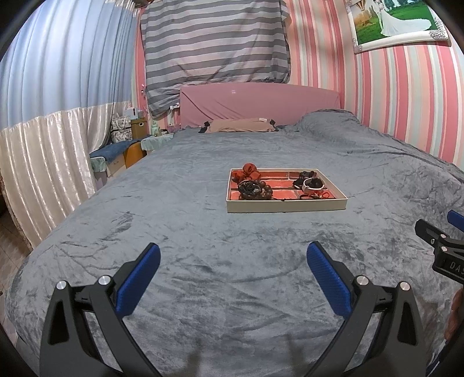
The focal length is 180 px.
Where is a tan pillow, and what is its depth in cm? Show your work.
Location: (240, 125)
Edges: (209, 125), (274, 124)
Size in the image = √((274 − 209)² + (125 − 124)²) = 65 px
Actual size ≈ 68.2 cm
Distance = focal length × actual size ÷ size in the image = 180 × 68.2 ÷ 65 = 188.9 cm
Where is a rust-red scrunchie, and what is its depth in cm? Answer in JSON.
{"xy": [249, 171], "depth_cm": 59.4}
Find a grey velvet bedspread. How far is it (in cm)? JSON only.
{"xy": [202, 290], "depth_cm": 24.5}
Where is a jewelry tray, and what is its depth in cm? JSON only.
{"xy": [286, 206], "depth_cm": 42.4}
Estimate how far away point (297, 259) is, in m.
0.29
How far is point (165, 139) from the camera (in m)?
1.85
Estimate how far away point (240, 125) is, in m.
1.77
